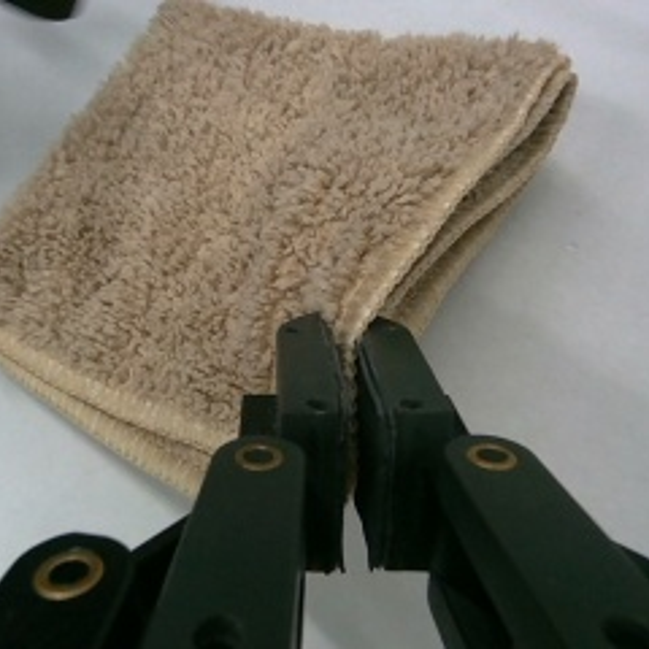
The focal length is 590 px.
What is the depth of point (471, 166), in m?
0.11
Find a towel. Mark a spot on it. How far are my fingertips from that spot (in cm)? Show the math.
Where the fingertips would meet: at (331, 369), depth ≈ 11.2 cm
Towel: at (287, 169), depth ≈ 14.9 cm
Ahead = object depth − fingertip depth = 14.9 − 11.2 = 3.7 cm
Right of the fingertips ≈ -0.8 cm
Down from the fingertips ≈ -4.8 cm
Total distance = √(ahead² + right² + down²) = √(3.7² + (-0.8)² + (-4.8)²) = 6.1 cm
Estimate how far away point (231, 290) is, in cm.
13.7
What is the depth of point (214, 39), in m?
0.18
